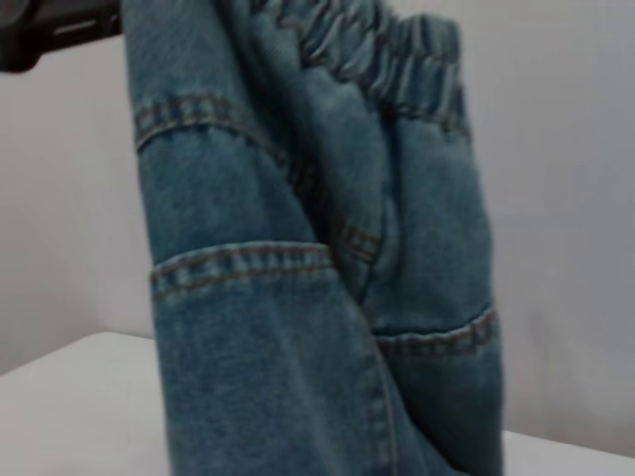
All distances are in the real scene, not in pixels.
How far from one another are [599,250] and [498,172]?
0.070 metres

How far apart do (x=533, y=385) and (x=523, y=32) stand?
0.217 m

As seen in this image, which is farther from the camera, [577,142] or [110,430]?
[110,430]

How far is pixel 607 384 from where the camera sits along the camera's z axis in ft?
1.181

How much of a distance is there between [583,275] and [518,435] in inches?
4.54

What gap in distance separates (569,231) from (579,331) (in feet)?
0.208

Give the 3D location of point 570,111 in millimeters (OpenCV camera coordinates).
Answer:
(128, -66, 316)

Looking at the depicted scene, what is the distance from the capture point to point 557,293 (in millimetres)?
357

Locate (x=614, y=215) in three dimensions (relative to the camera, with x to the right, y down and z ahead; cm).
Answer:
(15.5, -1.2, 32.3)

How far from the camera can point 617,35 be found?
0.959 ft

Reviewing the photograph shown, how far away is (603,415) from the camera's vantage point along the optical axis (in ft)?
1.206

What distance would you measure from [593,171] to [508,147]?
0.046 meters

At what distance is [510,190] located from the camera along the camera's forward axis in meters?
0.349

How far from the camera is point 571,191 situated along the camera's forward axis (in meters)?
0.331

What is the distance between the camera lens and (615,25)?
0.291 meters

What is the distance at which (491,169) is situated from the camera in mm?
351

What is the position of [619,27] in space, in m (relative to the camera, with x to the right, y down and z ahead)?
(0.142, -0.102, 0.291)

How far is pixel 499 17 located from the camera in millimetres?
319

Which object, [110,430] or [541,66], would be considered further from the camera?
[110,430]

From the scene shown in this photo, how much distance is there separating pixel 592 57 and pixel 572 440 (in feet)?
0.771
